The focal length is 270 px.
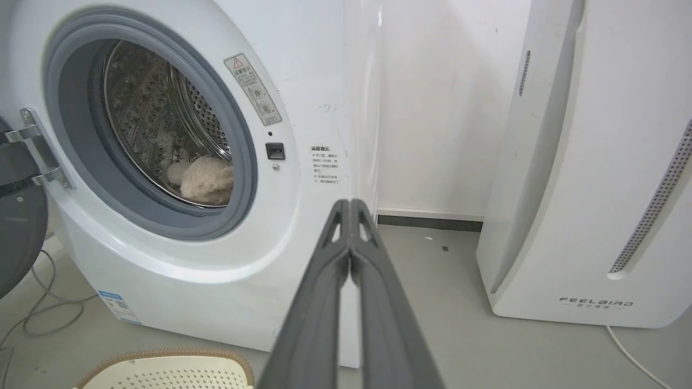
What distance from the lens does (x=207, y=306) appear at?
516 mm

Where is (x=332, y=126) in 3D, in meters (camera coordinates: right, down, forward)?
(-0.014, -0.069, 0.284)

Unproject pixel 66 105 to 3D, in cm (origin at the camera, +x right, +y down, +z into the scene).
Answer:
(-41.6, -12.9, 37.8)

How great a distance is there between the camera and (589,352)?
545mm

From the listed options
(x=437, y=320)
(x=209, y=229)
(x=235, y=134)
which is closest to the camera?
(x=235, y=134)

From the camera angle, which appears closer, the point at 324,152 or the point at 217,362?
the point at 324,152

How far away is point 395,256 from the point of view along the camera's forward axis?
2.748 ft

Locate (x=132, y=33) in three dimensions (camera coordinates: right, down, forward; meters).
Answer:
(-0.241, -0.180, 0.291)

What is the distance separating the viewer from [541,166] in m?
0.454

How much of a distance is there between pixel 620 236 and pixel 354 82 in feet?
1.738

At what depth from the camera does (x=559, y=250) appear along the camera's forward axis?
1.582 ft

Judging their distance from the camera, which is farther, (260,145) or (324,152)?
(260,145)

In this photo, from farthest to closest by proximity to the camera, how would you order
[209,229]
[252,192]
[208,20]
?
[209,229] > [252,192] > [208,20]

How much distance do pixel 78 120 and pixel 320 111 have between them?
419 millimetres

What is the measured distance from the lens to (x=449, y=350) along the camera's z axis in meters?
0.577

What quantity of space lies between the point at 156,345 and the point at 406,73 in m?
0.915

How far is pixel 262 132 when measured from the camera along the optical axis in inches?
12.78

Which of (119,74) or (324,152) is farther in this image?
(119,74)

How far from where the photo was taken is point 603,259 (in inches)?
18.60

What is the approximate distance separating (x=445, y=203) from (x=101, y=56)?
893mm

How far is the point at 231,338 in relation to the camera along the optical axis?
22.31 inches

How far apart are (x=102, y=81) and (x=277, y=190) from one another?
365 mm

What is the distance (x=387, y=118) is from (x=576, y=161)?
1.561 ft
